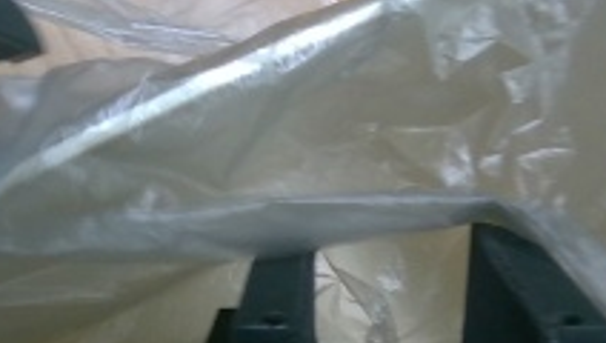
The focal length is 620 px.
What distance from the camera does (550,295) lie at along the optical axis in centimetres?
7.8

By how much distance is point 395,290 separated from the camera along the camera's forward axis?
0.210 metres

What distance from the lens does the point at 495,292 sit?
0.086 meters

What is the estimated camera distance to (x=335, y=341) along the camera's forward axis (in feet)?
0.678

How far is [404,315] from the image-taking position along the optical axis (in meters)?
0.210

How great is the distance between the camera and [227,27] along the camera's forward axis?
23.5cm
